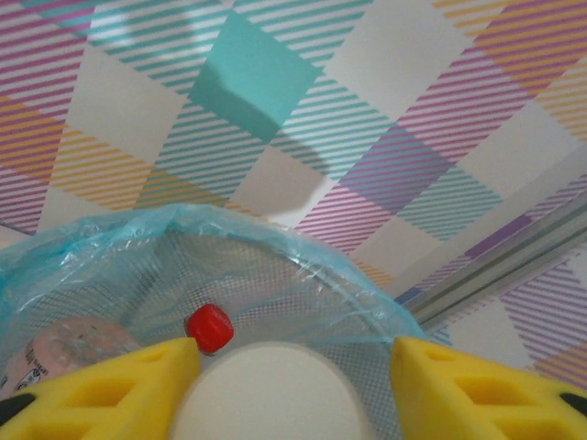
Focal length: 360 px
[request] How much farther forward along the gripper's pointing direction is the red cap at (208,325) than the fingertips? Tell me briefly.
[reply] About 11.6 cm along the axis.
[request] Sideways, where's the light blue bag at (138,269) compared to the fingertips? Tell me briefly.
[reply] About 8.1 cm to the left, I think.
[request] Say whether the arm needs to shift left or right to align with the red cap at (208,325). Tell me briefly.
[reply] Left for the red cap at (208,325).
[request] Check the distance from my fingertips to the pinkish bottle at (71,344). Tell me briefly.
[reply] Roughly 13.0 cm.
